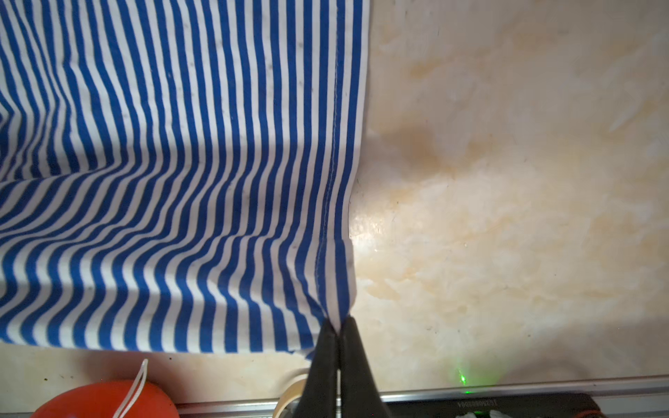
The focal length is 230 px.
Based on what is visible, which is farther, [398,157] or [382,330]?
[382,330]

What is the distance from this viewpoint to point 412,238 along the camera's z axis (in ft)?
0.554

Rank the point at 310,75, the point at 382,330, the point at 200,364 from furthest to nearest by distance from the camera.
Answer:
the point at 200,364 → the point at 382,330 → the point at 310,75

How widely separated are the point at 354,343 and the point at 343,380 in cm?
1.4

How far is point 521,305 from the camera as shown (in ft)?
0.596

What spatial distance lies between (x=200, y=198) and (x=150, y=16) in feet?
0.318

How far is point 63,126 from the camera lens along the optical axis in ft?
0.480

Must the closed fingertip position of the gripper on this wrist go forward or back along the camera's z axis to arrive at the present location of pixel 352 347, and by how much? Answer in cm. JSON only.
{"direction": "back", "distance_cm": 1.7}

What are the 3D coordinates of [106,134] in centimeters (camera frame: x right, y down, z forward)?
(-14.4, -4.3, 14.7)

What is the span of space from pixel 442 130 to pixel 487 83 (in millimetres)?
34

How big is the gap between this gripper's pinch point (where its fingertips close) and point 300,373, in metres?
0.152

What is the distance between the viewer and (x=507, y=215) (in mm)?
161

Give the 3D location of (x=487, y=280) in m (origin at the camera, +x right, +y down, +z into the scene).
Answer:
(0.115, 0.052, 0.176)

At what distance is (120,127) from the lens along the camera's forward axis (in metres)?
0.146

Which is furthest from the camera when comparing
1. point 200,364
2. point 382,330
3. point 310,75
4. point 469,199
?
point 200,364

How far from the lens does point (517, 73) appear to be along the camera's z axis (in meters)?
0.136

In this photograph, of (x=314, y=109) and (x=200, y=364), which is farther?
(x=200, y=364)

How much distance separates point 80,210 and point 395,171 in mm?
207

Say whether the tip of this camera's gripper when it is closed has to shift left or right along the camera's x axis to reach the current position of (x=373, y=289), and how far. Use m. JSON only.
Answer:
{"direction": "right", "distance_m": 0.029}

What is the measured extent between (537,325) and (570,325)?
2.6cm

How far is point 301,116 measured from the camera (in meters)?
0.144

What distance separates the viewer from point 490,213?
0.528 feet

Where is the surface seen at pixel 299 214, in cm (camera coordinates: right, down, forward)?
(-2.4, 0.5, 15.9)

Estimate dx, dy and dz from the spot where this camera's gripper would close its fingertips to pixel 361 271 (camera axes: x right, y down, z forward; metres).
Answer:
(0.020, -0.005, 0.083)

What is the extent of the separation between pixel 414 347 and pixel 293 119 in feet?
0.634

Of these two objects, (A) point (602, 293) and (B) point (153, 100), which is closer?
(B) point (153, 100)

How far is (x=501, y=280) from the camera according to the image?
176 mm
